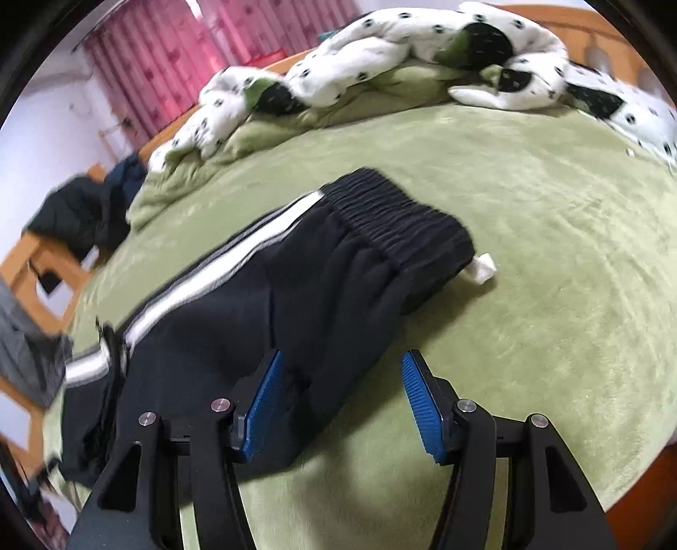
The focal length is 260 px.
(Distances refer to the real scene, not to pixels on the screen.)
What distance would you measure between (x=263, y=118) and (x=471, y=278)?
0.71 metres

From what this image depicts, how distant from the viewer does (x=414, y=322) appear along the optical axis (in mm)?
168

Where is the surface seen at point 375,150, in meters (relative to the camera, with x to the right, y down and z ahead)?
(0.052, -0.225, 0.382)

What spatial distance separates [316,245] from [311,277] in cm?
2.3

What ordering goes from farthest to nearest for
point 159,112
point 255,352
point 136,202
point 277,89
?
1. point 159,112
2. point 136,202
3. point 277,89
4. point 255,352

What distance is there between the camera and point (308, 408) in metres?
0.14

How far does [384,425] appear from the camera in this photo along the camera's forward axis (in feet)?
0.44

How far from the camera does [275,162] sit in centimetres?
51.3

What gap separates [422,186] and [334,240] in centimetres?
16.1

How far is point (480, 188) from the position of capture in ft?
0.77

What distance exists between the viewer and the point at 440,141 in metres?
0.34

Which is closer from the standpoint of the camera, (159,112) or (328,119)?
(328,119)

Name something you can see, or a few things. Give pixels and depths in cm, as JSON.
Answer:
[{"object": "white tag", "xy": [482, 267], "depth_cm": 15.5}, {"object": "ribbed waistband", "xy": [402, 220], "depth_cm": 15.7}]

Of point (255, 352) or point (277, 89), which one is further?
point (277, 89)

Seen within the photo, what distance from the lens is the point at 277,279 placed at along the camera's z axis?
18.3 centimetres

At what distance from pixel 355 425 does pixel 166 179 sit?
2.901 ft

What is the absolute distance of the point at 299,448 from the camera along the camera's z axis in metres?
0.13

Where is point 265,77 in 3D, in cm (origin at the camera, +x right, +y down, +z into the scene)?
(-22.0, -59.1, 52.9)
